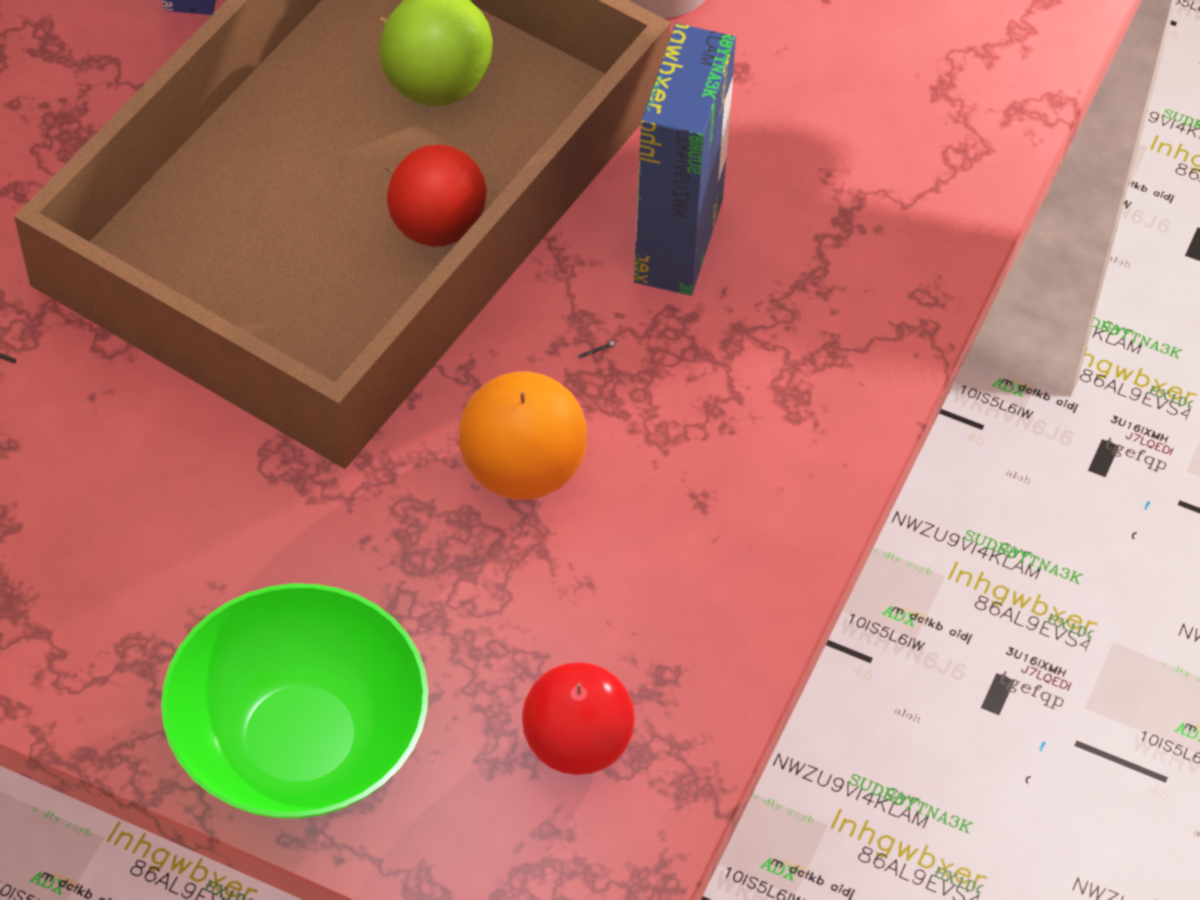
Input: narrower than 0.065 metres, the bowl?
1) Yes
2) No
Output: 2) No
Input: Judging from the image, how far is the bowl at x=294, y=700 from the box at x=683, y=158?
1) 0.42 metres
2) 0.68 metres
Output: 1) 0.42 metres
